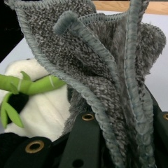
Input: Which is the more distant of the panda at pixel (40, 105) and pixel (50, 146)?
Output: The panda at pixel (40, 105).
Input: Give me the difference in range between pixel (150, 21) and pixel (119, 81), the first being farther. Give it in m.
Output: 0.220 m.
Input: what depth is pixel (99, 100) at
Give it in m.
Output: 0.076 m.
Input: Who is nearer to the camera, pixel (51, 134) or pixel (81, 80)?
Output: Pixel (81, 80).
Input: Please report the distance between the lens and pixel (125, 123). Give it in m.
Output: 0.073 m.
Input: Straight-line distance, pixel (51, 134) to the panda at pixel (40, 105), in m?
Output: 0.036 m.
